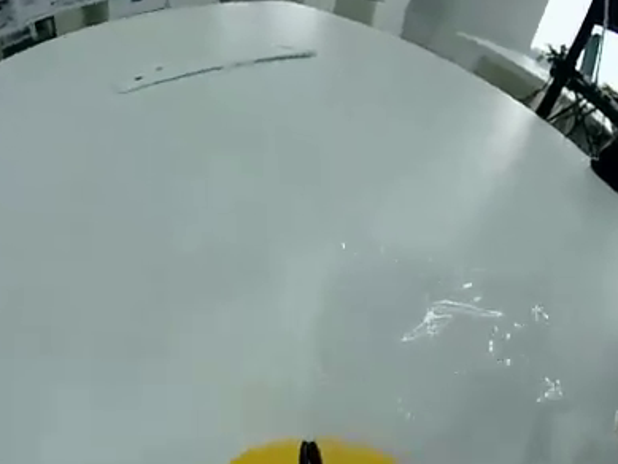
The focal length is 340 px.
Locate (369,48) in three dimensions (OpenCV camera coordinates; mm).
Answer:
(119, -371, 594)

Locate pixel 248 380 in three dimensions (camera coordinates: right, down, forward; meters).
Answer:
(-0.027, 0.066, 0.138)

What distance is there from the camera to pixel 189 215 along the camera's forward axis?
0.663 feet

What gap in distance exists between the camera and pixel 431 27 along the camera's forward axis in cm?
363.6

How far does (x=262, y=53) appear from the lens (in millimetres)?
454

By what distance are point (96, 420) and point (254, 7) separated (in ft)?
3.35

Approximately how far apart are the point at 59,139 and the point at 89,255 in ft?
0.56

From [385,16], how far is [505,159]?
12.175 ft

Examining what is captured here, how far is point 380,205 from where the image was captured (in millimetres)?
241

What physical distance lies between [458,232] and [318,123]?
0.16 meters

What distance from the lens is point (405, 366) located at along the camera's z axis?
15.6 cm

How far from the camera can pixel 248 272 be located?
0.18 meters

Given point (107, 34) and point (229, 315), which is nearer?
point (229, 315)

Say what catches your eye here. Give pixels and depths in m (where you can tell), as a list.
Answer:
- white round table (104, 220): 0.188 m
- clear plastic zip bag (469, 324)

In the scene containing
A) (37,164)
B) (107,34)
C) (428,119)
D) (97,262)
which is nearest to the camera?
(97,262)

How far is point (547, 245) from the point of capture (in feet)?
0.86

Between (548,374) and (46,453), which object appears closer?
(46,453)

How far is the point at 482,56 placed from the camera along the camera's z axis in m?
1.73
